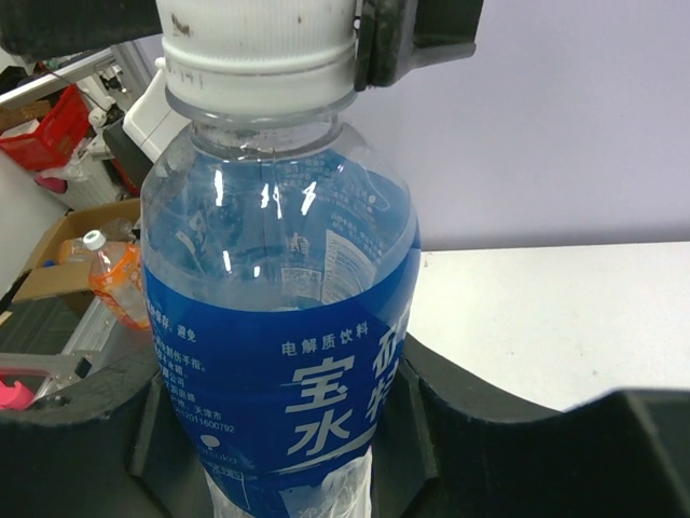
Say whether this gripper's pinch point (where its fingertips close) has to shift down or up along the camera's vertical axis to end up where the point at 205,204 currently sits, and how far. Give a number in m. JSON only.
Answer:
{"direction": "up", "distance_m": 0.027}

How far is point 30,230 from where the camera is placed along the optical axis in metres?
2.333

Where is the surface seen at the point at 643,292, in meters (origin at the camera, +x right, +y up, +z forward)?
(0.413, -0.047, 0.692)

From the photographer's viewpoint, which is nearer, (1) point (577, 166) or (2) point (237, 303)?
(2) point (237, 303)

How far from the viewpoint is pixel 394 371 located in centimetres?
9.4

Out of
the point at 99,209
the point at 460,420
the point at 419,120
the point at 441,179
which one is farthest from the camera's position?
the point at 99,209

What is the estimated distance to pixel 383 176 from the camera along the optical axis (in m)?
0.087

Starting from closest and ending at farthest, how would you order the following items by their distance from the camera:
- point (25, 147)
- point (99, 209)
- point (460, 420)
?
point (460, 420) → point (99, 209) → point (25, 147)

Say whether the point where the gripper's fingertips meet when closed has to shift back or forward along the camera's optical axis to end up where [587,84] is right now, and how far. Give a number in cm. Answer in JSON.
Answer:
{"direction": "forward", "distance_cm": 45.4}

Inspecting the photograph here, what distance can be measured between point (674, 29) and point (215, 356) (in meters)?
0.662

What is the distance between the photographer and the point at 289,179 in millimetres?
76

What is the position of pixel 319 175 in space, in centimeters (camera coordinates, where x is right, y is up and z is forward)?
(-0.4, 1.4, 7.8)

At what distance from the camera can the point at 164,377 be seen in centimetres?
8.6

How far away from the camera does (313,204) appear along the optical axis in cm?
7.7

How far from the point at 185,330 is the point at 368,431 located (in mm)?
45

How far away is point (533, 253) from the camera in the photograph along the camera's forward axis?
0.784 meters

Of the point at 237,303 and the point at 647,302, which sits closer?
the point at 237,303

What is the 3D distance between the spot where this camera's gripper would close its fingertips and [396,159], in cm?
60.0

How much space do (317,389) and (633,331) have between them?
694 millimetres

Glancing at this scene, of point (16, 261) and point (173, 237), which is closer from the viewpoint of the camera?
point (173, 237)

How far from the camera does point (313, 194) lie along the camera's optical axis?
0.077m

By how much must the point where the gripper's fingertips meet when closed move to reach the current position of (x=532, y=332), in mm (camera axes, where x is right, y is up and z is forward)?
(278, -86, 535)

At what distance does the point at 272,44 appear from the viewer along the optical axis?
64mm

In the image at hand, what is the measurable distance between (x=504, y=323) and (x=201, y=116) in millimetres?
688

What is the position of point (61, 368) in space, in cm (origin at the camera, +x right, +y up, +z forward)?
(-50.6, -19.6, 78.6)

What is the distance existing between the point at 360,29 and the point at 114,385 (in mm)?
72

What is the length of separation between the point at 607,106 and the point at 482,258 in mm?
281
